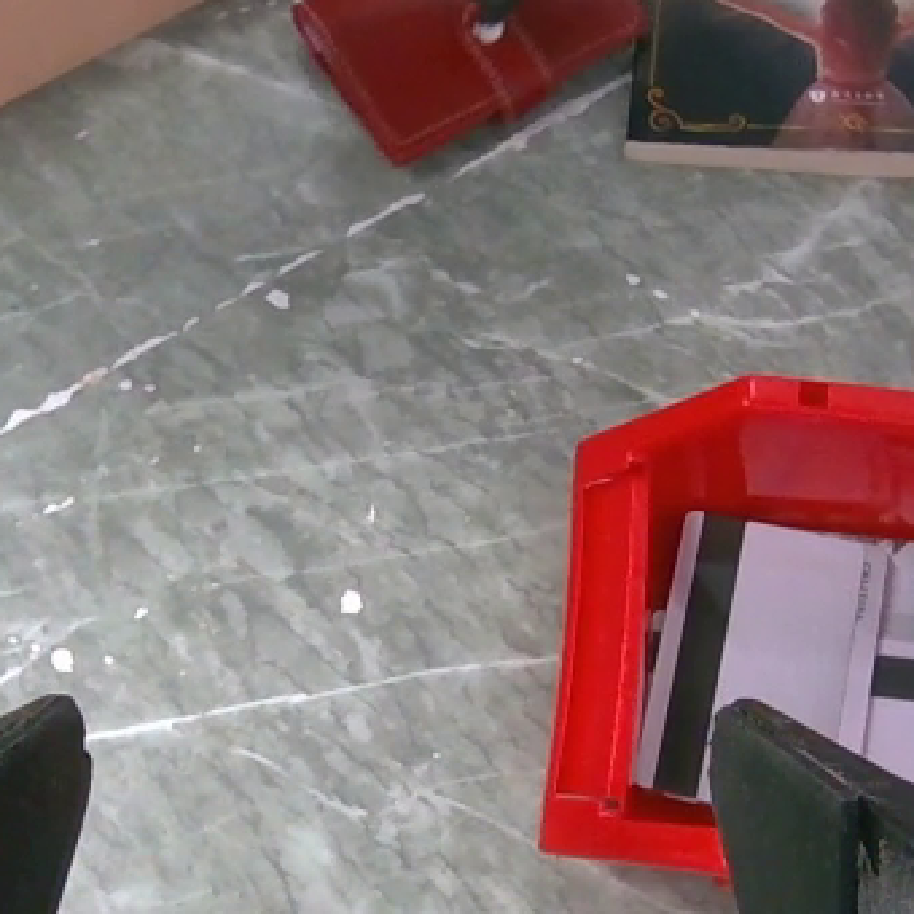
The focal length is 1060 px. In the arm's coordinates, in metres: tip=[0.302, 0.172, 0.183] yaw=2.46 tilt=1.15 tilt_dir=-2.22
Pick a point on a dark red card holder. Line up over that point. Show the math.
Dark red card holder: at (391, 33)
Going straight down, the gripper lands at: (471, 799)
Gap right in the image: about -0.026 m
Gap up in the image: about 0.264 m
Image right, in the arm's axes = (cos(yaw), sin(yaw)) = (cos(2.46), sin(2.46)) = (-0.777, 0.630)
Image up, in the arm's axes = (-sin(yaw), cos(yaw)) = (-0.630, -0.777)
Move = gap right * image right + gap up * image up = -0.026 * (-0.777, 0.630) + 0.264 * (-0.630, -0.777) = (-0.146, -0.222) m
New position = tip + move = (0.302, 0.172) + (-0.146, -0.222) = (0.156, -0.050) m
Distance to move = sqrt((-0.146)^2 + (-0.222)^2) = 0.266 m
Lined up before moving (within 0.02 m)? 0.266 >= 0.02, so no
